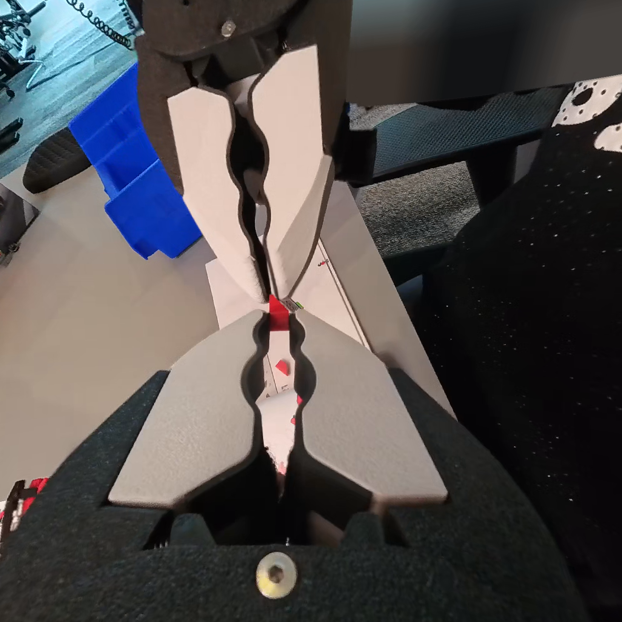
Which one's further back, the spot at pixel column 483, row 288 or the spot at pixel column 213, row 138?
The more distant is the spot at pixel column 483, row 288.
Distance of the spot at pixel column 292, row 400 from the lens, in centimetres?
It's about 25.7 centimetres away.
Quick one: the spot at pixel column 337, row 297 nearer the lens than the spot at pixel column 321, row 455? (Y/N)
N
The spot at pixel column 298, row 21: how much farther than the spot at pixel column 274, row 572, in centimetres?
Around 8.6 centimetres, I think.
